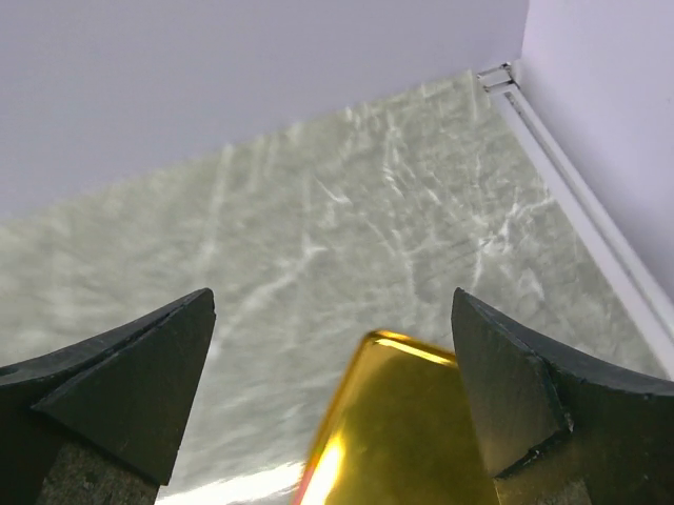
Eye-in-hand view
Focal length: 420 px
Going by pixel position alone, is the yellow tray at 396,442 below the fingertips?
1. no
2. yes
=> 2
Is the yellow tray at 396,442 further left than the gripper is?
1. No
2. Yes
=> 1
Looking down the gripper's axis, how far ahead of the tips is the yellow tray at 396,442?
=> 1.2cm.
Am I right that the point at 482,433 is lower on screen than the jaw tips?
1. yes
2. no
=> 1
